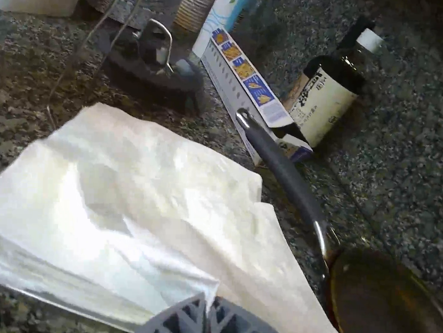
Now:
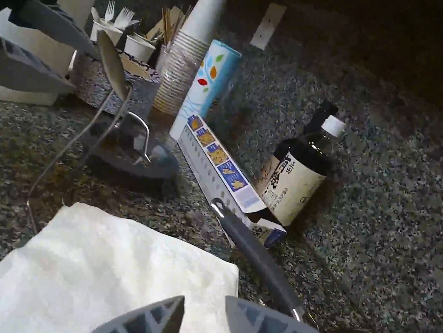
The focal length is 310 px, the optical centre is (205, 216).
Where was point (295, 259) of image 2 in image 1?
[319, 182]
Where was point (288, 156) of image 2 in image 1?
[319, 72]
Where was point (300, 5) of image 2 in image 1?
out of view
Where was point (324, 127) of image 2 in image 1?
[359, 41]
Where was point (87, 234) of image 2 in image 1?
[110, 134]
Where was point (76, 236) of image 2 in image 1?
[99, 134]
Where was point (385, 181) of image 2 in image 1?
[419, 105]
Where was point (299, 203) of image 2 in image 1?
[327, 123]
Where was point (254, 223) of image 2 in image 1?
[279, 138]
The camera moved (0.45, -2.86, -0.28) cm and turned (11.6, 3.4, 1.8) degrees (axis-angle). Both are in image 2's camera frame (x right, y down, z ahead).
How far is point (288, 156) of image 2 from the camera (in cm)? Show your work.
Same point in image 1: (319, 72)
Lens distortion: too large to triangulate
Depth by eye: about 46.0 cm
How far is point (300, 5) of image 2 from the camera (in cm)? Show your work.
Same point in image 1: out of view, so can't triangulate
Depth by eye: about 63.3 cm
